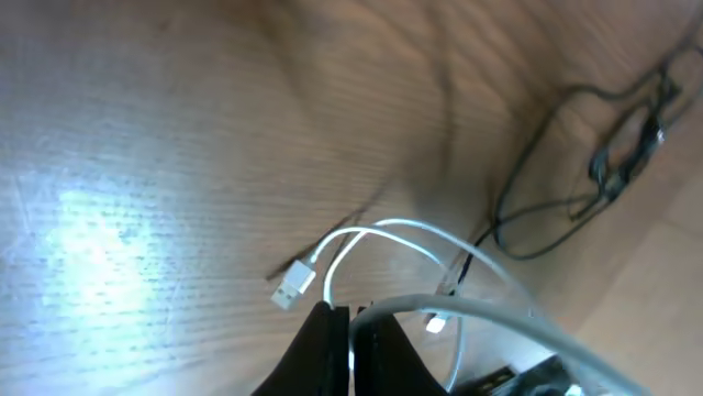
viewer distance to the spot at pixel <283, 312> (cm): 21.9
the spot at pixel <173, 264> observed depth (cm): 15.9
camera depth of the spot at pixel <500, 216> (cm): 32.6
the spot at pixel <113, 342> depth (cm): 16.1
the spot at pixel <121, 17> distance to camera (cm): 10.9
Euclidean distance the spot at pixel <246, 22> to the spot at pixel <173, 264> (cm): 10.7
